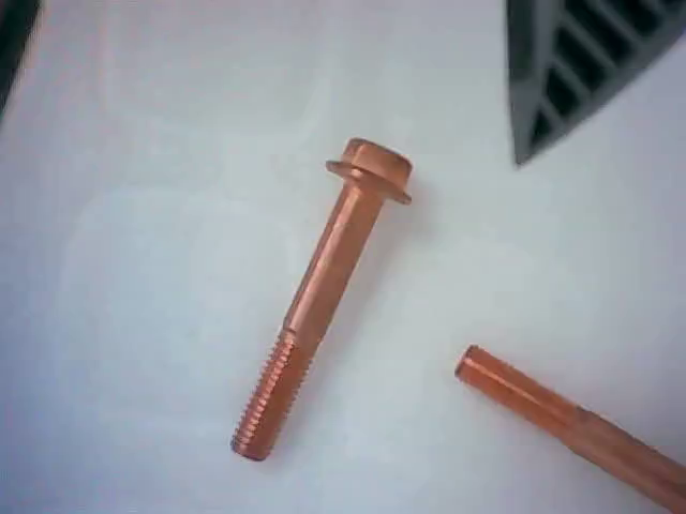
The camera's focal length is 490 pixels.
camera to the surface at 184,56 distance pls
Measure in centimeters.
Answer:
17.4 cm
